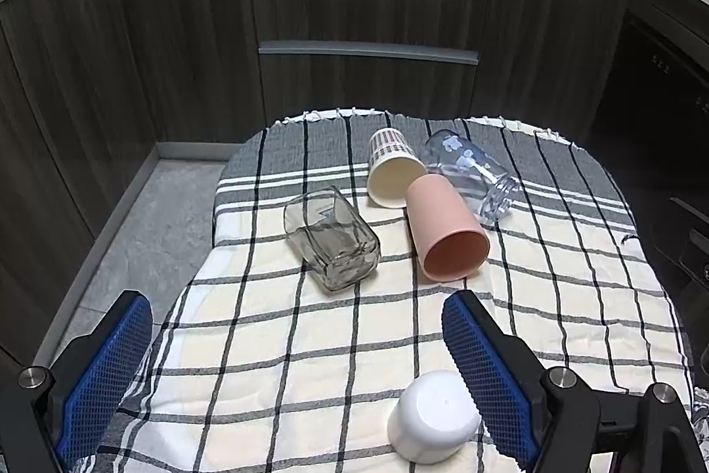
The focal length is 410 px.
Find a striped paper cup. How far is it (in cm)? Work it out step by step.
Pixel: (392, 167)
Edges: (369, 165), (426, 169)
Size in the image = √((426 − 369)² + (169 − 165)²) = 57 px
Real size ≈ 6.7 cm
Distance = focal length × real size / size in the image = 410 × 6.7 / 57 = 48.2 cm
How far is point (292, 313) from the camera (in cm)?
37.9
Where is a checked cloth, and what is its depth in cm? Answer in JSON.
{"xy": [301, 397], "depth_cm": 31.2}
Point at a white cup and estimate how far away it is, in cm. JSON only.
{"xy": [432, 416], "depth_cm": 23.3}
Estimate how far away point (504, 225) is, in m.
0.45
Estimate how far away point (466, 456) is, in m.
0.25
